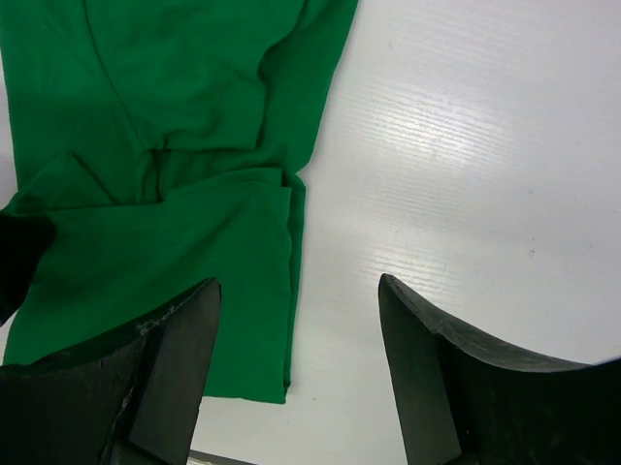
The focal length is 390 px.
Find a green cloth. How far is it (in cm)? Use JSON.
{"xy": [167, 115], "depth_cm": 25.1}
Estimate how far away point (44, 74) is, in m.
0.26
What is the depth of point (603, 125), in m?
0.26
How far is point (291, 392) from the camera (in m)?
0.32
